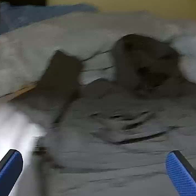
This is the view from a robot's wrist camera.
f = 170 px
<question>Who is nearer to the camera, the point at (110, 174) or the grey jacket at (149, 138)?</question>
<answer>The point at (110, 174)</answer>
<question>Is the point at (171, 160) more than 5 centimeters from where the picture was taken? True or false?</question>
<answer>True</answer>
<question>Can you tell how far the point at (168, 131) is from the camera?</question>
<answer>Roughly 30.0 centimeters</answer>
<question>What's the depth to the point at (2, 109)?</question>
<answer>Roughly 43.4 centimeters</answer>
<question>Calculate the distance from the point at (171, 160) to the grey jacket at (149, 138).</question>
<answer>Roughly 19.9 centimeters</answer>
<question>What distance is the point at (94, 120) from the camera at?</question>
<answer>Roughly 34.1 centimeters</answer>
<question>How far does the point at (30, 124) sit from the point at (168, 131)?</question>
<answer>Roughly 29.7 centimeters</answer>
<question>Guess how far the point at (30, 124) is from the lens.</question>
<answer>Roughly 36.1 centimeters</answer>
